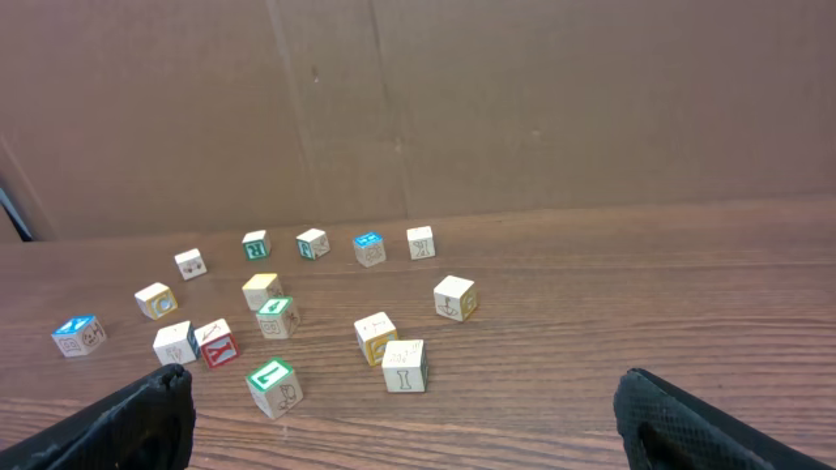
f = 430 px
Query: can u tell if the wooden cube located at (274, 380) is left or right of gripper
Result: It's left for the wooden cube located at (274, 380).
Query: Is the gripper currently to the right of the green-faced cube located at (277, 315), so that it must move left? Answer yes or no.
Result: Yes.
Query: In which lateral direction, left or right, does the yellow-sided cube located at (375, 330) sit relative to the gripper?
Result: Left!
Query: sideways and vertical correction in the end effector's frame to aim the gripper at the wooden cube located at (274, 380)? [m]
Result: Move the gripper 0.110 m left and 0.171 m down.
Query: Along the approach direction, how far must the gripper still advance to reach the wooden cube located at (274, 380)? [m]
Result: 0.181 m along the approach axis.
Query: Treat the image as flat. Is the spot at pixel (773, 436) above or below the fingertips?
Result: In the image, the spot at pixel (773, 436) is below the fingertips.
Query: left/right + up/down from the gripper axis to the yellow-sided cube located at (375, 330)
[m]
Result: It's 0.035 m left and 0.159 m down.
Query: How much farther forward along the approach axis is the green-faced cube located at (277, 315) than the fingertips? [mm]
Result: Around 273 mm to go.
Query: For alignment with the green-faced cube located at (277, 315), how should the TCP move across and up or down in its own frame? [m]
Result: Shift 0.137 m left and 0.175 m down.
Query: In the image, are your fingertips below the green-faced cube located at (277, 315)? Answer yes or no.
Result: Yes.
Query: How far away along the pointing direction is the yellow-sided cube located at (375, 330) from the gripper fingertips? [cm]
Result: Approximately 22.8 cm.
